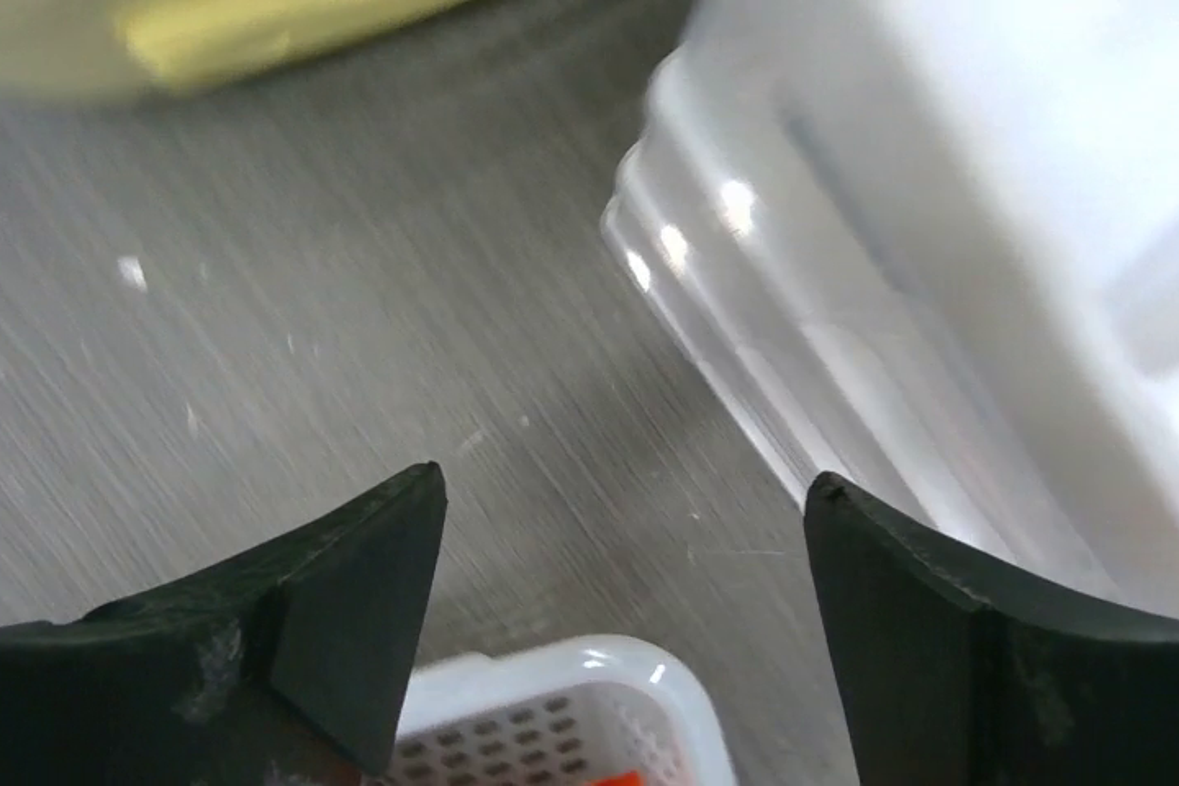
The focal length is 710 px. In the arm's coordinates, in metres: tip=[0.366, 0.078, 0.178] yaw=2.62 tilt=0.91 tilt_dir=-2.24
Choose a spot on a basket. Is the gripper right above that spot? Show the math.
Basket: pixel (559, 719)
Spot straight below the gripper: (557, 451)
Offset right in the picture ≈ 0.000 m
Offset up in the picture ≈ -0.112 m
Picture right, in the arm's axes = (cos(yaw), sin(yaw)) = (cos(2.62), sin(2.62)) = (-0.867, 0.498)
Picture up, in the arm's axes = (-sin(yaw), cos(yaw)) = (-0.498, -0.867)
Move = offset right · picture right + offset up · picture up = 0.000 · (-0.867, 0.498) + (-0.112) · (-0.498, -0.867) = (0.056, 0.097) m
Target = tip + move = (0.366, 0.078) + (0.056, 0.097) = (0.422, 0.175) m
Distance to move = √(0.056² + 0.097²) = 0.112 m
Lined up (within 0.02 m)? 0.112 ≥ 0.02, so no
